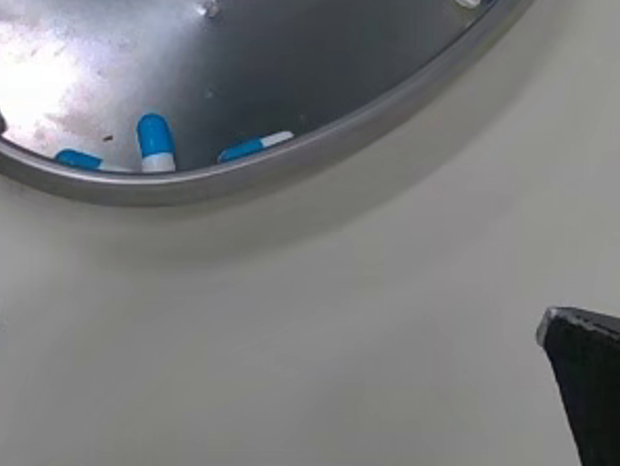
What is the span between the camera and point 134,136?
189 millimetres

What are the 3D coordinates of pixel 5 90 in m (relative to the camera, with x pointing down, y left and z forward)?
(-0.033, 0.072, 0.185)

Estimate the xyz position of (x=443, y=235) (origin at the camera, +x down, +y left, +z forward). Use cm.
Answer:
(0.1, -3.0, 19.3)

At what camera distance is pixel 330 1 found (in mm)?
210

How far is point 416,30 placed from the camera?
0.211 metres

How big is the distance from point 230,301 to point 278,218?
0.023 meters

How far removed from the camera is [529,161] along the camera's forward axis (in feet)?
0.667

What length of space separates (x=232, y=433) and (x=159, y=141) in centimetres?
6.8

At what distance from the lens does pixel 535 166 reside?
203 millimetres

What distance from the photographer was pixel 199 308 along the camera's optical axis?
7.04 inches

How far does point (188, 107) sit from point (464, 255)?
73 millimetres

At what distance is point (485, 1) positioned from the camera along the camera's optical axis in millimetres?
215

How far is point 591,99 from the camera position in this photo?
211 mm

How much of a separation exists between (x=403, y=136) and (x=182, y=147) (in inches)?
2.09

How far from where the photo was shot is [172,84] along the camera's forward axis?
0.641ft

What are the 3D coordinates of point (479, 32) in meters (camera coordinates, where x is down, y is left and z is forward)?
(-0.043, -0.036, 0.185)
